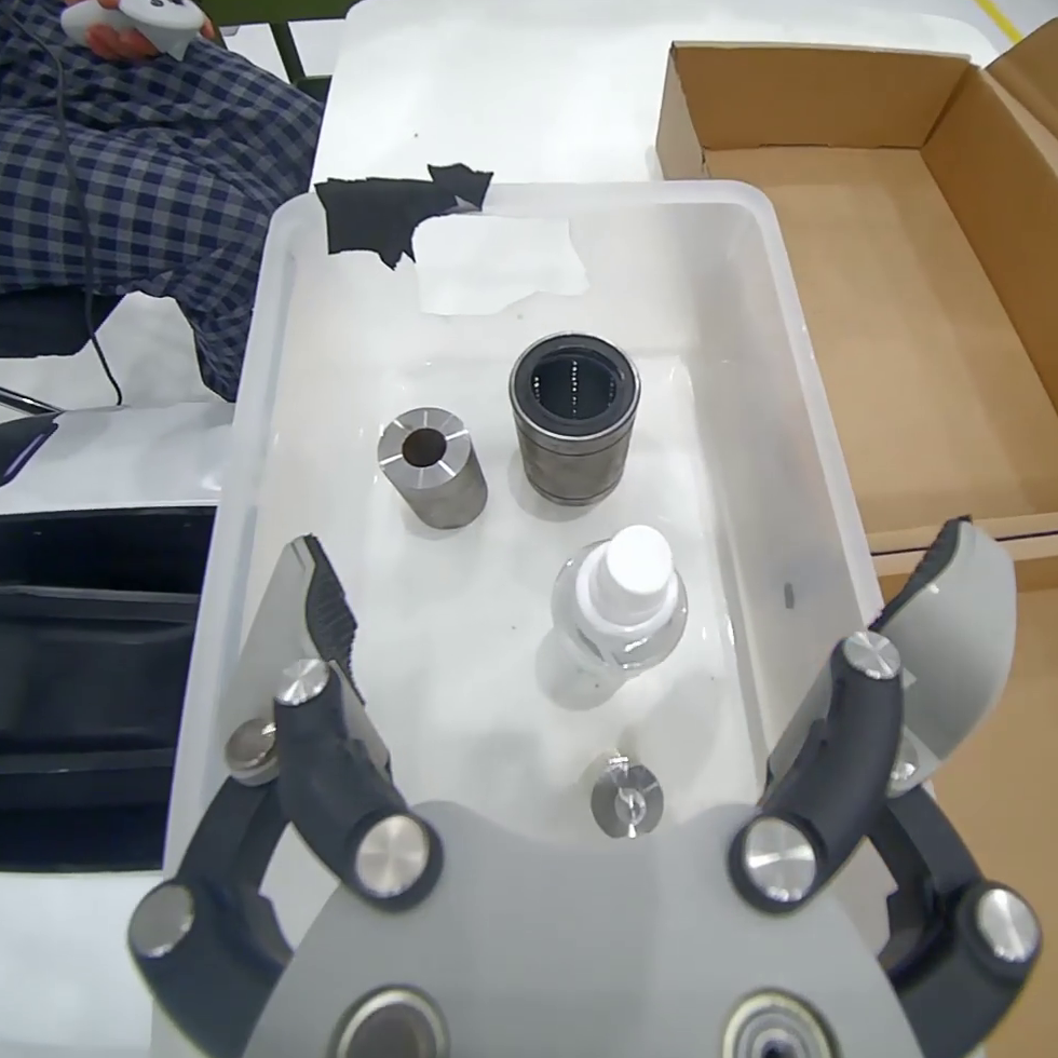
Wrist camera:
<question>If the image's left-right axis were kept as is, which side of the white cap at pixel [634, 577] would the small stubby metal cylinder at pixel [428, 458] be on: left or right?</question>
<answer>left</answer>
<question>To list the small stubby metal cylinder at pixel [428, 458] after the white cap at pixel [634, 577] when naming things across the image from one edge to the other, which edge, right or left, do you begin at?</question>
<answer>right</answer>
<question>Someone ordered these by distance from the lens, farthest first: the small stubby metal cylinder at pixel [428, 458], then the white cap at pixel [634, 577]. Is that correct or wrong?</question>
<answer>correct</answer>
